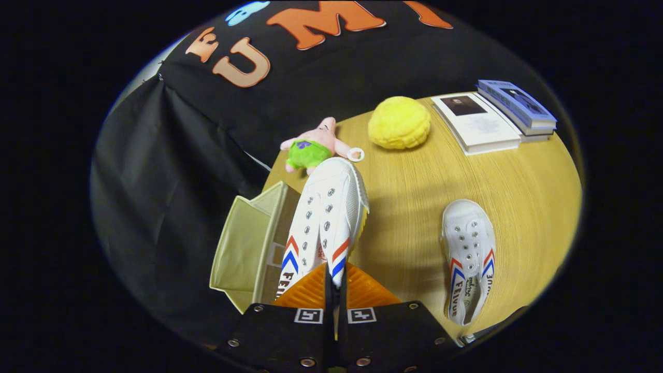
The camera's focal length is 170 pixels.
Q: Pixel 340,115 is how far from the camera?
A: Around 646mm.
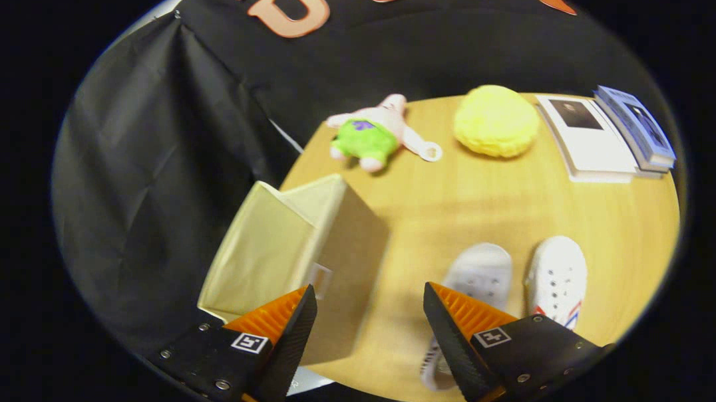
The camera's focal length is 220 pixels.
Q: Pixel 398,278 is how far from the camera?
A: Around 303mm.
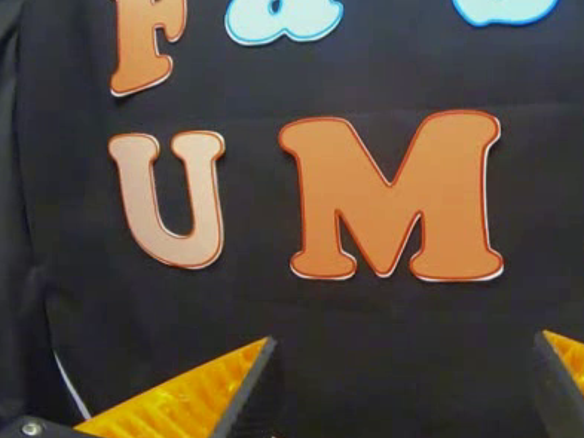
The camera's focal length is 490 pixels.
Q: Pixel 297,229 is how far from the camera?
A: Around 845mm.
